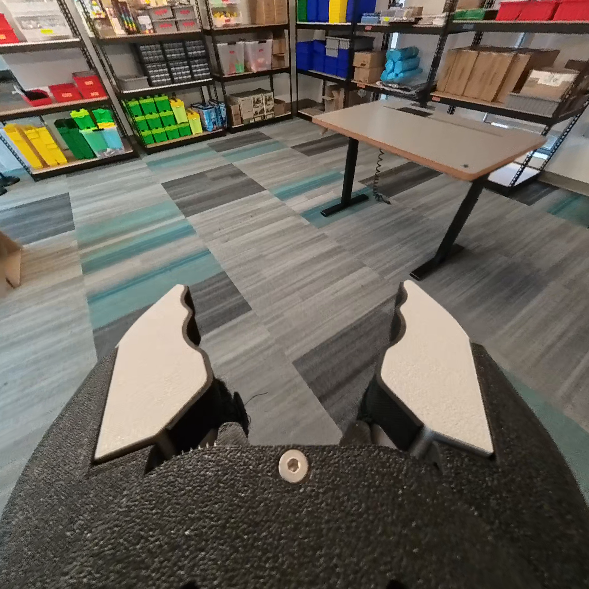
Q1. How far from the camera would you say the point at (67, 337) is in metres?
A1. 1.57

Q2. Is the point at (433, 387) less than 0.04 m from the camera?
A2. No

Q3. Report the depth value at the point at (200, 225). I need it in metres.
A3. 2.34

